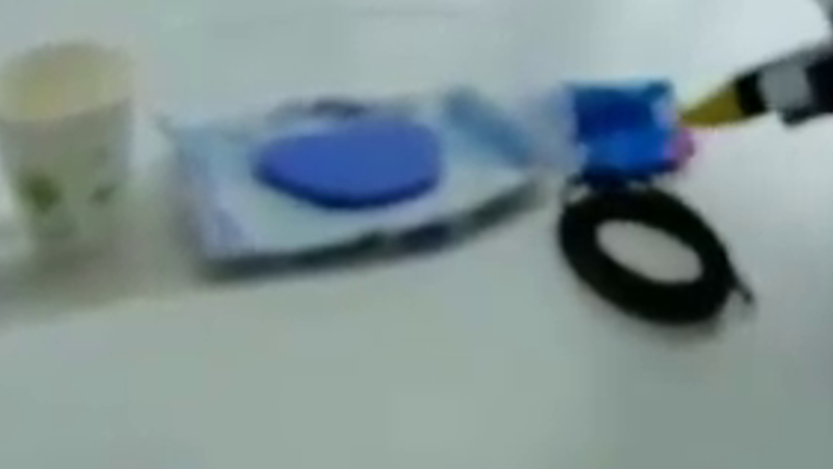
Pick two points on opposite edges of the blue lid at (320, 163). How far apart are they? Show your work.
Actual size: about 9.8 cm
Edges: (256, 163), (440, 163)
Apparent size = 440 - 256 = 184 px
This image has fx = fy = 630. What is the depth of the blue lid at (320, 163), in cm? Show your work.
Distance = focal length * actual size / apparent size = 630 * 9.8 / 184 = 33.6 cm
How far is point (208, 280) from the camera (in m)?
0.265
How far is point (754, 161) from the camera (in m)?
0.462
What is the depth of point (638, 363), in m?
0.269
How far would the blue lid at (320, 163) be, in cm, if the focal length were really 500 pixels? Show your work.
Distance = focal length * actual size / apparent size = 500 * 9.8 / 184 = 26.6 cm
